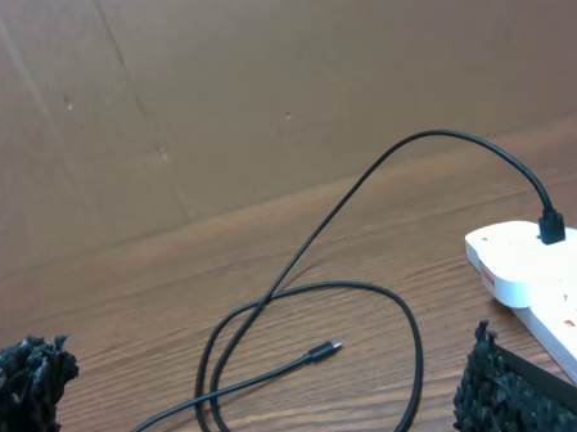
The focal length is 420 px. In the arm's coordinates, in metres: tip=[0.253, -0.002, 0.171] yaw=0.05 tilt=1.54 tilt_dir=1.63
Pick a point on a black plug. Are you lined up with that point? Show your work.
Black plug: at (553, 223)
Going straight down, the gripper lands: below the image
Error right in the image: about 0.163 m
Error up in the image: about 0.175 m
Image right, in the arm's axes = (cos(yaw), sin(yaw)) = (cos(0.05), sin(0.05)) = (0.999, 0.050)
Image up, in the arm's axes = (-sin(yaw), cos(yaw)) = (-0.050, 0.999)
Move = error right * image right + error up * image up = 0.163 * (0.999, 0.050) + 0.175 * (-0.050, 0.999) = (0.154, 0.183) m
Goal = tip + move = (0.253, -0.002) + (0.154, 0.183) = (0.407, 0.181) m
Distance to move = sqrt(0.154^2 + 0.183^2) = 0.239 m
Lined up (within 0.02 m)? 0.239 >= 0.02, so no
